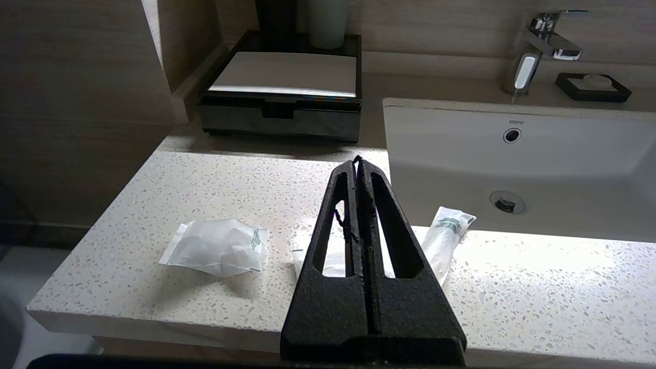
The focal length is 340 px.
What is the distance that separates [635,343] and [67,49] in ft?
2.308

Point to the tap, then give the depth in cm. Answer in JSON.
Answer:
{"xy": [537, 44], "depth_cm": 54.1}

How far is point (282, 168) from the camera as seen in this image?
1.458 feet

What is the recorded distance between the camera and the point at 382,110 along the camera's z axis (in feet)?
1.874

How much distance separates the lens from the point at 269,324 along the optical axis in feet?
0.941

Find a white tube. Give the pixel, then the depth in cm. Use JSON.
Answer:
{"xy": [444, 239], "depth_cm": 33.7}

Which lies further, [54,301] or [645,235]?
[645,235]

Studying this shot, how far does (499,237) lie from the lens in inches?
14.00

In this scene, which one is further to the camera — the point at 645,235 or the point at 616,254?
the point at 645,235

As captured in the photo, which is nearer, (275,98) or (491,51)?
(275,98)

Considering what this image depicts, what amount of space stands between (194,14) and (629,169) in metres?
0.798

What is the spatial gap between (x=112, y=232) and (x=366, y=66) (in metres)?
0.529

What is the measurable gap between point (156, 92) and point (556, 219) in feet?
2.138

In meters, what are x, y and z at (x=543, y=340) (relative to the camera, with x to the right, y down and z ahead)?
(0.177, 0.128, 0.277)

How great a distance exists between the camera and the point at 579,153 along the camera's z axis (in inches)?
23.96

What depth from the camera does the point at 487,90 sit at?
2.090 ft

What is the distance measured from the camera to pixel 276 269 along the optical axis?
32.7 cm

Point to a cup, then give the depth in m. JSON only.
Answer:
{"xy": [328, 20], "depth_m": 0.567}

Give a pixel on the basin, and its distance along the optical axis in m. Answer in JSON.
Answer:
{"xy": [543, 153], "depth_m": 0.616}

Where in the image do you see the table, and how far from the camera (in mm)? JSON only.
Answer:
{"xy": [151, 196], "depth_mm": 408}

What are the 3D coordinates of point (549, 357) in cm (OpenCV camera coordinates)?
(17.6, 13.7, 26.7)

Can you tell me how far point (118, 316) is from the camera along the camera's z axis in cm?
29.8

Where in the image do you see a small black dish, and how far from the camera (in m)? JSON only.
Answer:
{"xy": [593, 85], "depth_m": 0.609}
